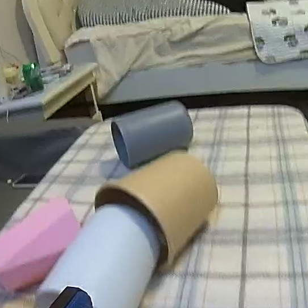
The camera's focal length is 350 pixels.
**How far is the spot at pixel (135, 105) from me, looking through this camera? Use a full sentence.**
The spot at pixel (135, 105) lies at roughly 172 centimetres from the camera.

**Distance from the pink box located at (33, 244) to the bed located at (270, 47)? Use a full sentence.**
The bed located at (270, 47) and the pink box located at (33, 244) are 135 centimetres apart.

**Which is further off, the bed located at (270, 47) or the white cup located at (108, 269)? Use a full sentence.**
Comparing how far the bed located at (270, 47) and the white cup located at (108, 269) are from the camera, the farther is the bed.

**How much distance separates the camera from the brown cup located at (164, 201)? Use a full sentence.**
The camera is separated from the brown cup located at (164, 201) by 28 centimetres.

